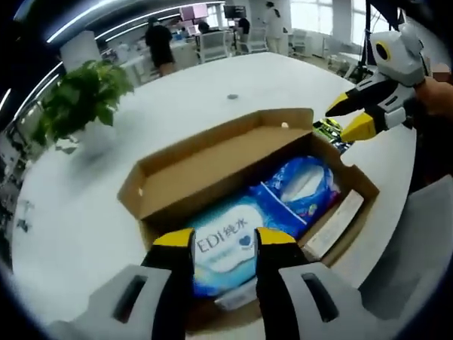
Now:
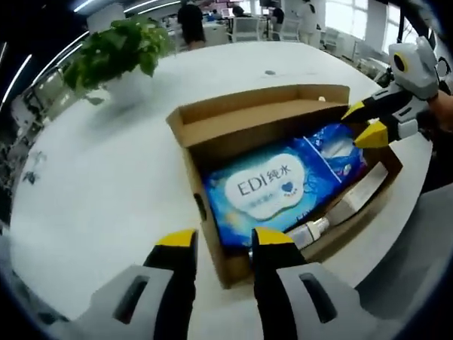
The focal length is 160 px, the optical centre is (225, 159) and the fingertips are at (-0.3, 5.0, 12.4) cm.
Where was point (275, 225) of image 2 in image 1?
[236, 277]
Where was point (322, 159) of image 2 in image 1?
[282, 205]
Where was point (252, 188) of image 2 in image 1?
[210, 245]
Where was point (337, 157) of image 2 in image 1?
[299, 200]
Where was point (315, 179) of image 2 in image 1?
[276, 226]
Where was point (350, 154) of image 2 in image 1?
[315, 191]
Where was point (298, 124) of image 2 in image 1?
[257, 167]
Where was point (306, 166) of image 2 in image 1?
[265, 214]
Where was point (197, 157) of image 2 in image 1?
[154, 222]
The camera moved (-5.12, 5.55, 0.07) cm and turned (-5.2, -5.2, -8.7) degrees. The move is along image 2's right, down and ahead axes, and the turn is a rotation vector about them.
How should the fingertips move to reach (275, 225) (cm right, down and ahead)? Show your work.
Same point in image 1: (236, 277)
Lens distortion: too large to triangulate
Depth ≈ 17.3 cm
Right of the camera ≈ 6.0 cm
Down from the camera ≈ 7.9 cm
Offset = (right, down, depth) - fingertips = (6.0, 7.9, 17.3) - (-0.3, 5.0, 12.4) = (6.3, 2.9, 4.9) cm
Between the fingers? no
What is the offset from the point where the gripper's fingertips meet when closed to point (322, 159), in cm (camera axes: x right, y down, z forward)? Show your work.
Same point in image 1: (282, 205)
Lens distortion: too large to triangulate
Depth ≈ 19.6 cm
Right of the camera ≈ 13.9 cm
Down from the camera ≈ 0.0 cm
Offset = (right, down, depth) - fingertips = (13.9, 0.0, 19.6) - (-0.3, 5.0, 12.4) = (14.2, -5.0, 7.2) cm
Between the fingers? no
